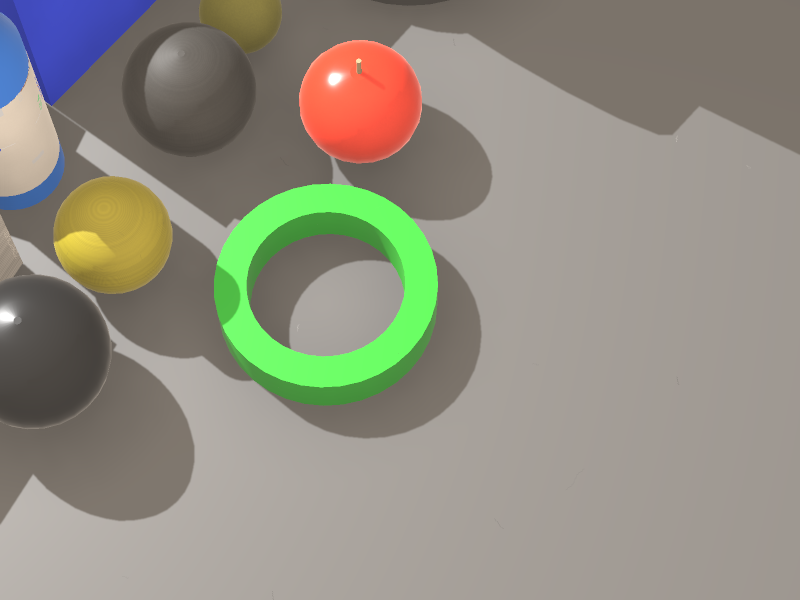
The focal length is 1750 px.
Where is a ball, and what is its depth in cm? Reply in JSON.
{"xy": [49, 351], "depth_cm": 77.7}
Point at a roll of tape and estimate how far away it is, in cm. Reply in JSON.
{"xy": [302, 222], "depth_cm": 85.7}
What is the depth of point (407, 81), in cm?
85.5
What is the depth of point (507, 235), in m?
0.873
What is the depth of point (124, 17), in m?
0.913
